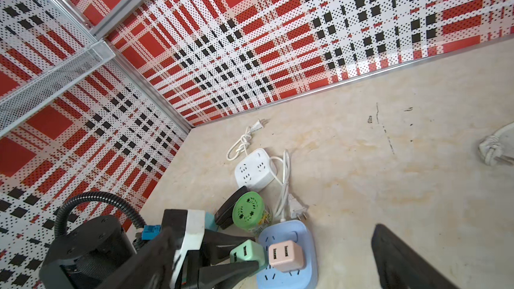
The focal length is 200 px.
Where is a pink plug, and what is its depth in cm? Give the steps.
Pixel: (284, 255)
Edges: (268, 260), (303, 253)
Size in the image = sqrt((303 - 268)^2 + (260 - 253)^2) = 36 px
Real size: about 5.1 cm
Distance from the camera = focal length * real size / size in the image = 200 * 5.1 / 36 = 28.3 cm
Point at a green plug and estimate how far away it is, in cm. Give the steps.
Pixel: (247, 252)
Edges: (232, 249), (265, 258)
Size in the image = sqrt((265 - 232)^2 + (258 - 249)^2) = 34 px
Real size: about 5.0 cm
Distance from the camera = focal length * real size / size in the image = 200 * 5.0 / 34 = 29.4 cm
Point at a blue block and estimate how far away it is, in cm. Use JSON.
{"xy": [303, 276], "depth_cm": 29.0}
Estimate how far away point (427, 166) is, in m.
0.331
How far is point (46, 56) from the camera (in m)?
0.587
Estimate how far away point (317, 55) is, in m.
0.608
